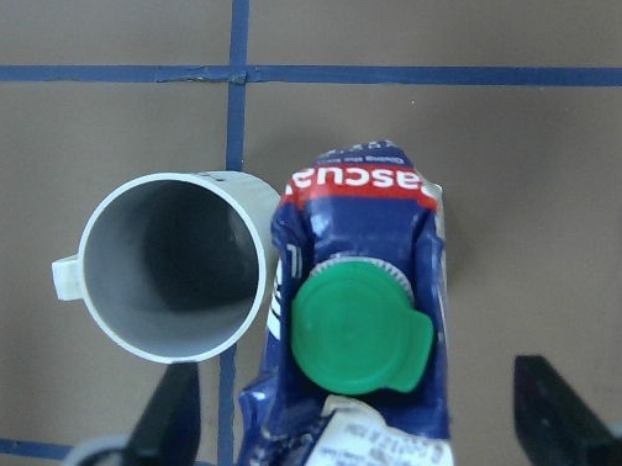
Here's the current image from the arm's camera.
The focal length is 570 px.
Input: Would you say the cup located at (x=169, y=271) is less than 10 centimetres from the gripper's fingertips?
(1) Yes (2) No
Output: (2)
